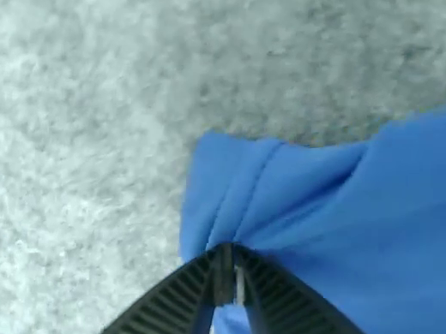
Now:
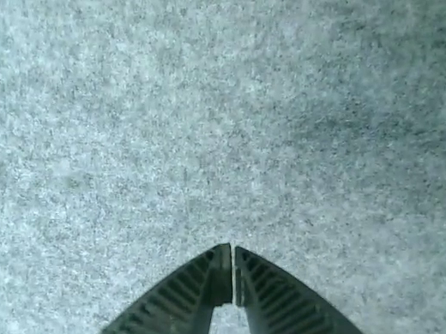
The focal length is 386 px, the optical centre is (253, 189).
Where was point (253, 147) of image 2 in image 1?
out of view
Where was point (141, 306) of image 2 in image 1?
on the gripper
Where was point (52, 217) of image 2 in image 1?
out of view
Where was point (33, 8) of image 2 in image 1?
out of view
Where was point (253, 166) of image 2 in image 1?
out of view
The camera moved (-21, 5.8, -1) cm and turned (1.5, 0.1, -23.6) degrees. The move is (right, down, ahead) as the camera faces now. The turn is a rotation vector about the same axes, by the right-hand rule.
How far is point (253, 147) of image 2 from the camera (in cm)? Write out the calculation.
Same point in image 1: out of view, so can't triangulate
Depth ≈ 18.1 cm
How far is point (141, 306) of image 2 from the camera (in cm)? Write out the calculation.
Same point in image 1: it moves with the camera, so can't triangulate
Depth ≈ 10.0 cm
